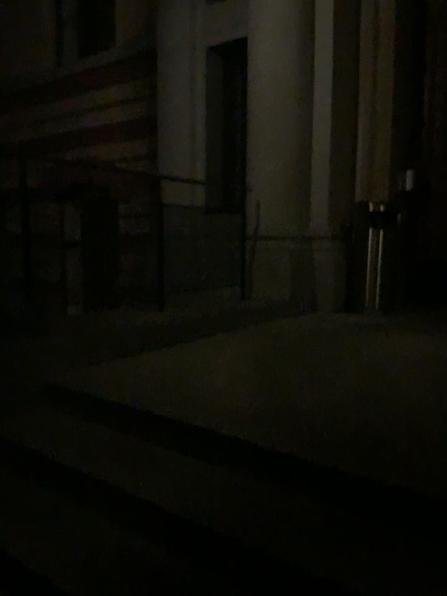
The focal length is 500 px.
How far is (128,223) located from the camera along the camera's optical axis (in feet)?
11.5

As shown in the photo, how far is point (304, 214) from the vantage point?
16.0 feet

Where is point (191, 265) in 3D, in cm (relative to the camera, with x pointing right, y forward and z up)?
(-26, 411, 21)

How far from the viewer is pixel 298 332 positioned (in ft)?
12.0

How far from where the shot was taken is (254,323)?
3895 mm

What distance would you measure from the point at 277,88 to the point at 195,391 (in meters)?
3.35

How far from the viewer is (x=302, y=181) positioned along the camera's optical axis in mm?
4855

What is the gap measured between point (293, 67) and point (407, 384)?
3.38m

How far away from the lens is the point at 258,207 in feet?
15.5

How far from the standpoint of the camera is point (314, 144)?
477 centimetres

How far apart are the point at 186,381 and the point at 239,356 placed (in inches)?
23.4

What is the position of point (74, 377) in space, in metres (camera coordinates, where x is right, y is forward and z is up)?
(-0.75, 2.55, -0.43)

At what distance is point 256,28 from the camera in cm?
453

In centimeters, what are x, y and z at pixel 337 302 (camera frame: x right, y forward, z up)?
(107, 467, -10)

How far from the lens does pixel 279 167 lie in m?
4.72
